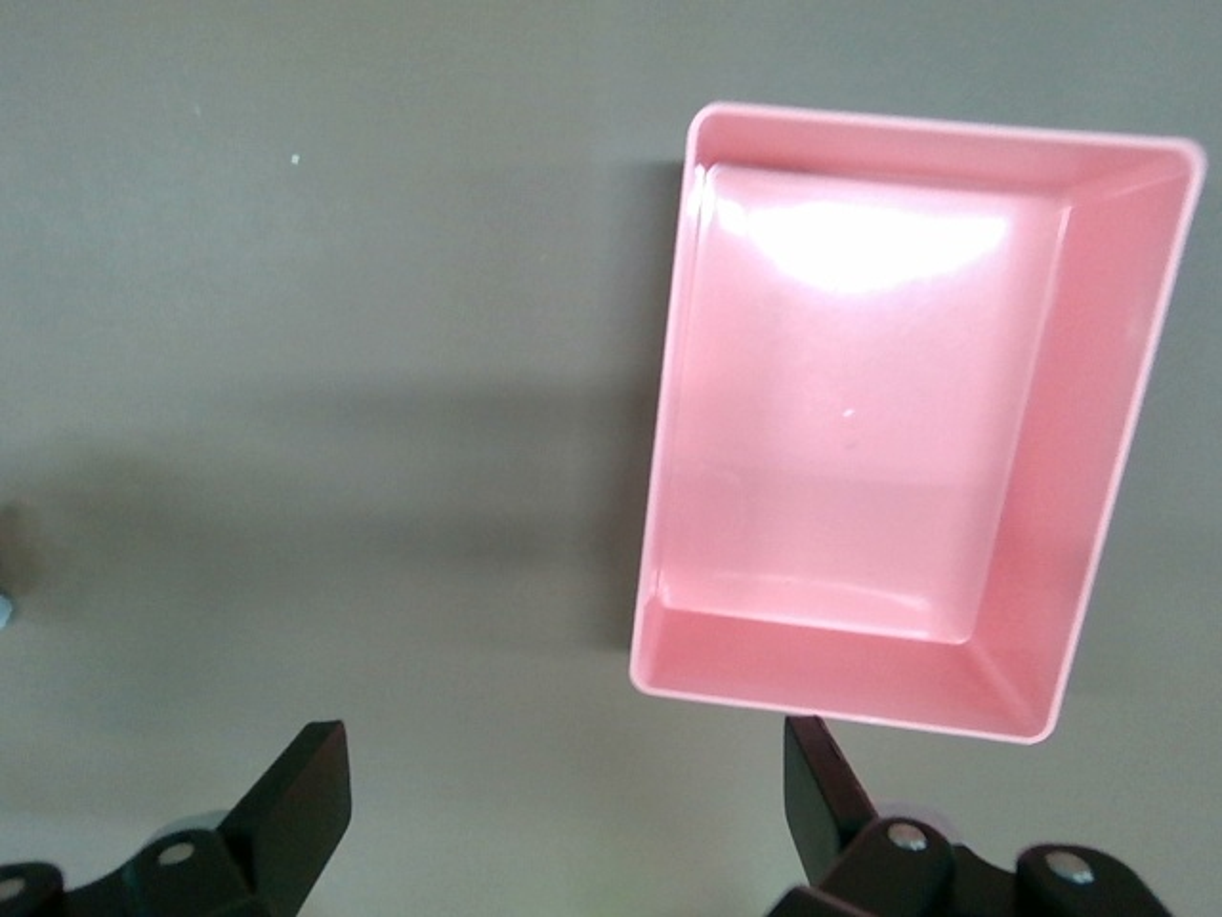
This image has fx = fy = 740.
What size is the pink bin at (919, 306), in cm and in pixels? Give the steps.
Actual size ≈ 32.2 cm
Opposite edges: (884, 720), (949, 122)
Size in the image = √((949 - 884)² + (720 - 122)²) = 602 px
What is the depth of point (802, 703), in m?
0.43
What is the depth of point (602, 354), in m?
0.49
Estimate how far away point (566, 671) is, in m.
0.54
